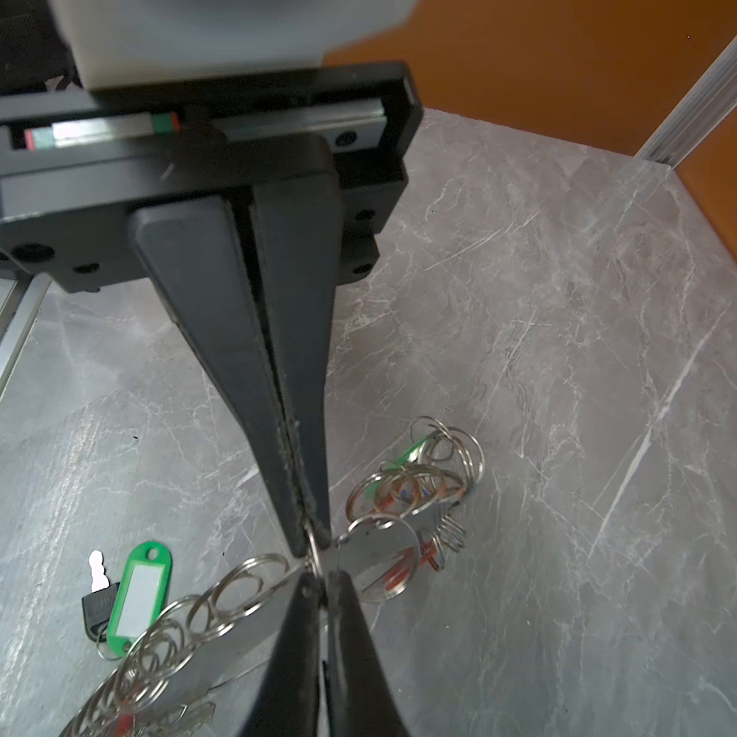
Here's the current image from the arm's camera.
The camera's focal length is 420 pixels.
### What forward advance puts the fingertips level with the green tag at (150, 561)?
8.9 cm.

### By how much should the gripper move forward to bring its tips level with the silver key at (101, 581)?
8.0 cm.

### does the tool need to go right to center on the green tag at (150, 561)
No.

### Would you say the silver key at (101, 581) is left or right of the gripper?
Left.

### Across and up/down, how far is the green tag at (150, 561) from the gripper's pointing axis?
Left by 8.9 cm / down by 10.3 cm.

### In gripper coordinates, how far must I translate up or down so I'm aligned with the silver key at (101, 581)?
Down by 10.5 cm.

